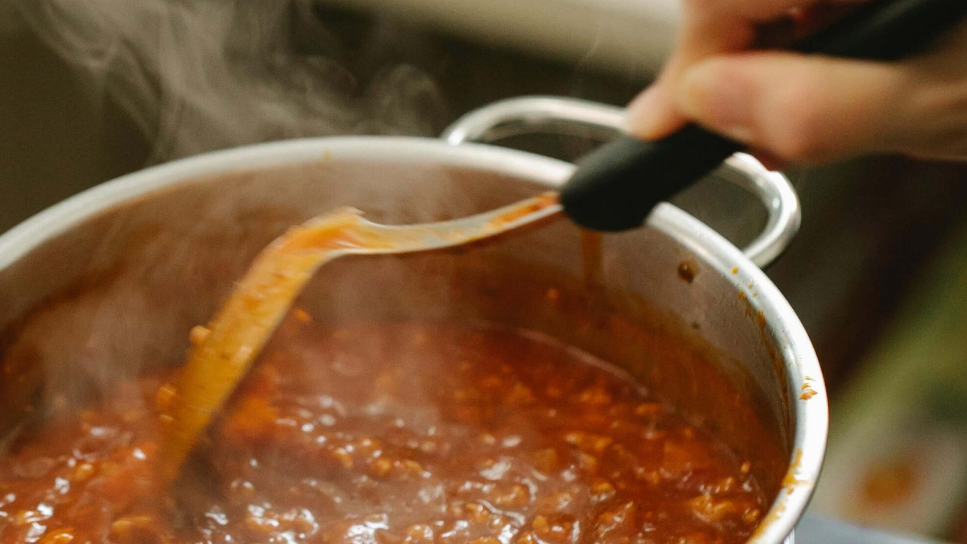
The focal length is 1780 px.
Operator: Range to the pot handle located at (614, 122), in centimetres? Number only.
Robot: 53.3
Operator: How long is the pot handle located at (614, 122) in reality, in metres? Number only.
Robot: 0.104
